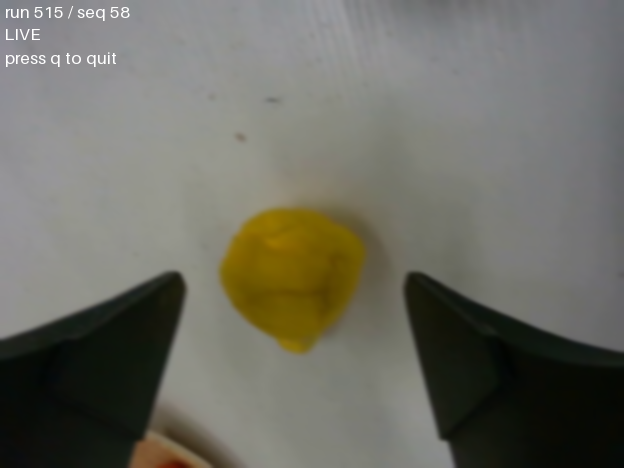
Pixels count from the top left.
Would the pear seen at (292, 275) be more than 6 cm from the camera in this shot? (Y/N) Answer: Y
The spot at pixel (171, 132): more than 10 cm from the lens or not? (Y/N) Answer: Y
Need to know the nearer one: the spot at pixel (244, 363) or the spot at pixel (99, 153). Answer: the spot at pixel (99, 153)
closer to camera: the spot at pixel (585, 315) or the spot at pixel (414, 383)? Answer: the spot at pixel (585, 315)
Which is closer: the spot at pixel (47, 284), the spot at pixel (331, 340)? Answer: the spot at pixel (331, 340)
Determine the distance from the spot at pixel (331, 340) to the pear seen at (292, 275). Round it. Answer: 9 cm
